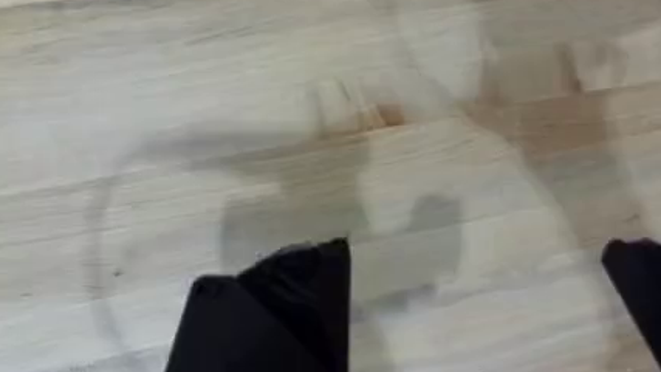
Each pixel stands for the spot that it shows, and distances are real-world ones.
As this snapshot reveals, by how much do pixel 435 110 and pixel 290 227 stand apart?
0.157m

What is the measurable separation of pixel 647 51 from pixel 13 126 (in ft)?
1.758

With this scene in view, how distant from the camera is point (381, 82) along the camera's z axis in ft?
1.549

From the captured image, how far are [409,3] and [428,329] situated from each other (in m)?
0.275

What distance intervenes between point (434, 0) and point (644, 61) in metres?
0.203

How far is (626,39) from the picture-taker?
502mm

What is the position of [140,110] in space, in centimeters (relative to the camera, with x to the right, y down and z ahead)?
(-14.8, -5.8, 44.9)

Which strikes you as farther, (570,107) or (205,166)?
(570,107)

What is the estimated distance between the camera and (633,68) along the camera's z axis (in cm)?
50.3

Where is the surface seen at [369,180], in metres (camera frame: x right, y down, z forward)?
(0.033, -0.004, 0.472)

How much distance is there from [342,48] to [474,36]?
11.4 cm

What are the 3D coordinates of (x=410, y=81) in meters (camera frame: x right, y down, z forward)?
(0.068, -0.087, 0.475)

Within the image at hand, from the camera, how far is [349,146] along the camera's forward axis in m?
0.470

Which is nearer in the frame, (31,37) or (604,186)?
(31,37)

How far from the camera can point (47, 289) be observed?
43.9 centimetres

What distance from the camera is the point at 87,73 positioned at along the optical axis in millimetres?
444

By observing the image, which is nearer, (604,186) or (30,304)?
(30,304)

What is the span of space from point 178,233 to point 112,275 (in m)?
0.060

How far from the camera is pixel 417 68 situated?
1.561ft

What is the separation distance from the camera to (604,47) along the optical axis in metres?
0.500

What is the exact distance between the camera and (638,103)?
50.4cm
